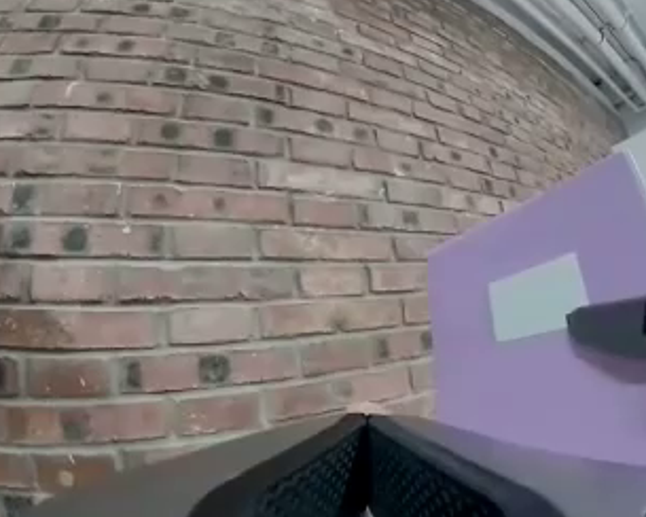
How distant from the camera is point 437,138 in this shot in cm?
72.1

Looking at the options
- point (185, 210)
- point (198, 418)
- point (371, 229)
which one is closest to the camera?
point (198, 418)

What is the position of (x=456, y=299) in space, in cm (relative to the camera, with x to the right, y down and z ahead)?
(13.3, 4.2, 30.1)

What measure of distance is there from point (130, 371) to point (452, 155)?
77.5 centimetres

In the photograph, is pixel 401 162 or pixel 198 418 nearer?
pixel 198 418

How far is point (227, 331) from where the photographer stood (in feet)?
1.43

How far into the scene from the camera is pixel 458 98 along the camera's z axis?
82.0cm

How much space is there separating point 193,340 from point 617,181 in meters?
0.48

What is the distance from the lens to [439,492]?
0.217 feet

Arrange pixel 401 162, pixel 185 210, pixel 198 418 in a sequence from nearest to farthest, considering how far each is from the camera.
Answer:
pixel 198 418, pixel 185 210, pixel 401 162

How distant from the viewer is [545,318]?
0.689 feet

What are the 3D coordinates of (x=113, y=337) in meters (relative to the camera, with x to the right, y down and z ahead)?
(-0.271, 0.101, 0.378)

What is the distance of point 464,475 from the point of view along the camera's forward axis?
0.06 metres

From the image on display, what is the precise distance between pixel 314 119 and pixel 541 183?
79.1cm

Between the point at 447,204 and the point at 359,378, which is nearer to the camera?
the point at 359,378

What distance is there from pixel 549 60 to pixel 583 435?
214.9cm

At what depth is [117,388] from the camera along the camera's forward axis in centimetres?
36.4

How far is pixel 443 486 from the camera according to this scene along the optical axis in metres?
0.07

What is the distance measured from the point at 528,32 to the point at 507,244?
1961 mm

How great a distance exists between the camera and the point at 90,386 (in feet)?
1.15

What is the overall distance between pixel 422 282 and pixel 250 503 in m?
0.56

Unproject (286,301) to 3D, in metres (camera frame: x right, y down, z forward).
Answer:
(-0.054, 0.065, 0.477)
